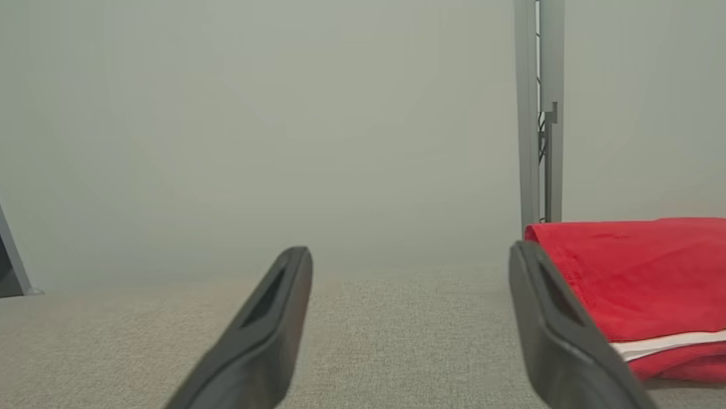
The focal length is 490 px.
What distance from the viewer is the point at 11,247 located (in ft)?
3.238

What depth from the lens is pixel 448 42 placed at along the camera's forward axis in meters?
0.761

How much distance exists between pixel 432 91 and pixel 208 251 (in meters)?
0.492

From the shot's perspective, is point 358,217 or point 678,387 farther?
point 358,217

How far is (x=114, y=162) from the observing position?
0.896m

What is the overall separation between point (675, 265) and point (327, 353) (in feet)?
0.928

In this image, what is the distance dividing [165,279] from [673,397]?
0.868 meters

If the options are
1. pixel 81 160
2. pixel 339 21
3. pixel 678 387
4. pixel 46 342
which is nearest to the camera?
pixel 678 387

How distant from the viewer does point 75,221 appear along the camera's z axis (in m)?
0.944

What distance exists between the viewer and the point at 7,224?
967 mm

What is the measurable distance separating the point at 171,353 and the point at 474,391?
0.914ft

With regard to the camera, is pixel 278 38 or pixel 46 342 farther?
pixel 278 38

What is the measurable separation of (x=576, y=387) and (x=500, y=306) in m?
0.384

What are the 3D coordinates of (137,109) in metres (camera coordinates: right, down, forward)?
(-0.377, -0.159, 0.862)

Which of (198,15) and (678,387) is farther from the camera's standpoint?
(198,15)

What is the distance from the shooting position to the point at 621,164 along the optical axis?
774mm

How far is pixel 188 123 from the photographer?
85.7 cm

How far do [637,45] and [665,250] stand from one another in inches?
18.98

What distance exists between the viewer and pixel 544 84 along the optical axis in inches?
30.31

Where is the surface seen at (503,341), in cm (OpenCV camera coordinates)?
(11.2, 11.0, 38.4)

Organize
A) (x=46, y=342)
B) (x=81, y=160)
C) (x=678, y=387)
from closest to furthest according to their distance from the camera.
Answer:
(x=678, y=387) < (x=46, y=342) < (x=81, y=160)

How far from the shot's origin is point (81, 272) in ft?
3.205

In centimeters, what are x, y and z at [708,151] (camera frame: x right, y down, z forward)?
(55.3, -8.6, 74.2)
